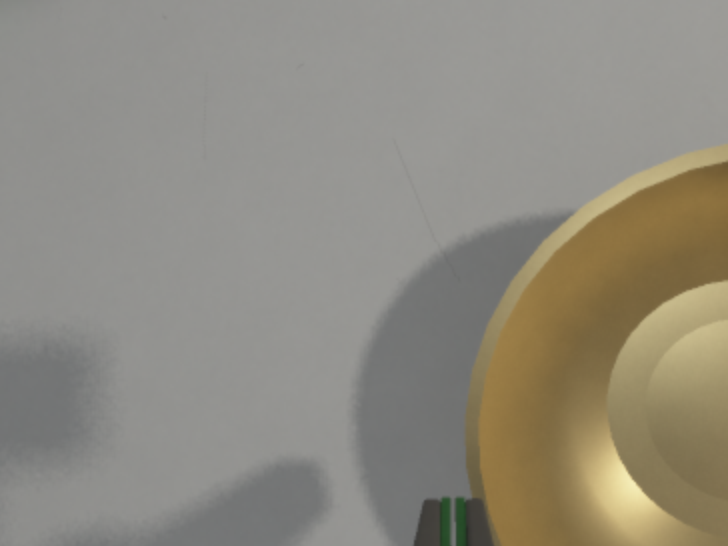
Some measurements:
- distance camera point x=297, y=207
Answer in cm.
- ~18.6 cm
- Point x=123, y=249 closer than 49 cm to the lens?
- yes
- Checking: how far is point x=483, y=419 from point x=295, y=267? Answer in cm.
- ~8.3 cm
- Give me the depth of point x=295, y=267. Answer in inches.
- ~7.4 in
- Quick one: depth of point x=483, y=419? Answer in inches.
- ~4.9 in
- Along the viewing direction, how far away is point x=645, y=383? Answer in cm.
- ~14.1 cm
